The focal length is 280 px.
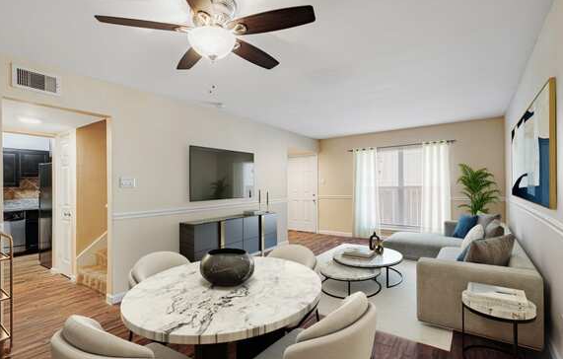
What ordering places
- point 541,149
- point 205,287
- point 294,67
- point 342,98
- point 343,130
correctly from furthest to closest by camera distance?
1. point 343,130
2. point 342,98
3. point 294,67
4. point 541,149
5. point 205,287

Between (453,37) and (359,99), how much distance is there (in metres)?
1.56

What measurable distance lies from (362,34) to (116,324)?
326 centimetres

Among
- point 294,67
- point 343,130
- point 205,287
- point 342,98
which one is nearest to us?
point 205,287

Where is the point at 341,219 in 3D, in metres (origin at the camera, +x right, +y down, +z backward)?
(1.44, 0.98, -6.73)

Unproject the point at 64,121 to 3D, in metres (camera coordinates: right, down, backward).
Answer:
(-2.88, -0.76, -3.56)

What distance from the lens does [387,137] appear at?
241 inches

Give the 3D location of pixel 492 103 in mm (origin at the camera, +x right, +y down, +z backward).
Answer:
(3035, -1097, -4150)

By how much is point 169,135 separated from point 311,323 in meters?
2.77

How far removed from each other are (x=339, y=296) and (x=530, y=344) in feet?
5.06

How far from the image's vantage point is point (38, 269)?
4090 mm

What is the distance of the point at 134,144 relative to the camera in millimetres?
3193

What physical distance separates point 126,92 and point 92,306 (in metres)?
2.39

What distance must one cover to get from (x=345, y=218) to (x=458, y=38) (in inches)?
191

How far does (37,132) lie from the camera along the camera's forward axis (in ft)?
13.4

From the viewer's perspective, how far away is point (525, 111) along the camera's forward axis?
288 cm

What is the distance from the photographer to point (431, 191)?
5575 mm

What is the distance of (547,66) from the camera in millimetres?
2084

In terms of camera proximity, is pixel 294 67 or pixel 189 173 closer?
pixel 294 67

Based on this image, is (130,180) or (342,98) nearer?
(130,180)

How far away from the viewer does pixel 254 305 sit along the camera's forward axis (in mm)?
1286

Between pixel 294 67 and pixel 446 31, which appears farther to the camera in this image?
pixel 294 67

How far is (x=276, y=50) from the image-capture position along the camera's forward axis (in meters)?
2.38
